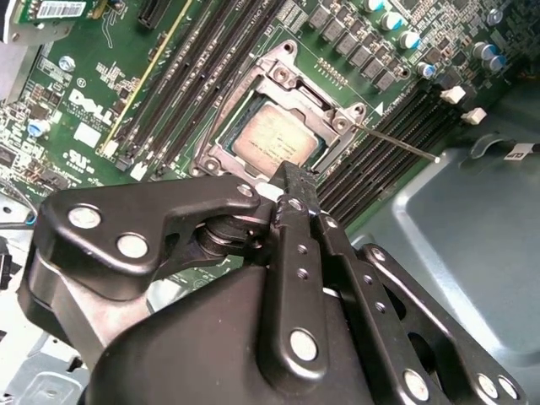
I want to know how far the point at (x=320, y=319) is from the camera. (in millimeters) 73 mm from the camera.
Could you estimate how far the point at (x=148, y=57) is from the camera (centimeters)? About 18.3 cm.
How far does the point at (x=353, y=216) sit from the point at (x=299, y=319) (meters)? 0.177 m or so.
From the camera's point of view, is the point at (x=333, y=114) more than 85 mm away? yes
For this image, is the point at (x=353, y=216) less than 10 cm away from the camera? no
